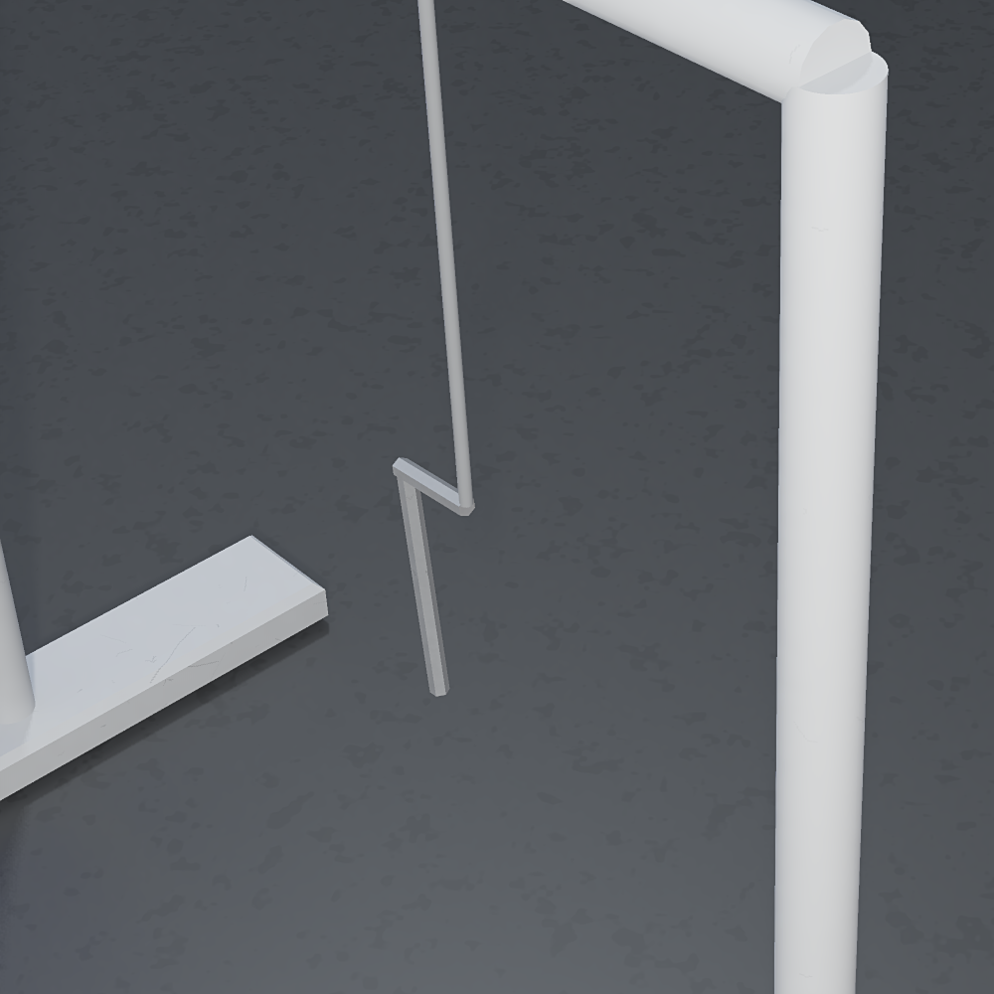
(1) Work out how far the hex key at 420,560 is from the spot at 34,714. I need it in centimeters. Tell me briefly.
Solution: 21.3 centimetres
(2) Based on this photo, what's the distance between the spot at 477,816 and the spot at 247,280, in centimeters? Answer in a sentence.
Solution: I get 23.8 centimetres.
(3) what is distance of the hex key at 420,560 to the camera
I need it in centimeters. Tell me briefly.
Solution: 42.2 centimetres from the camera.
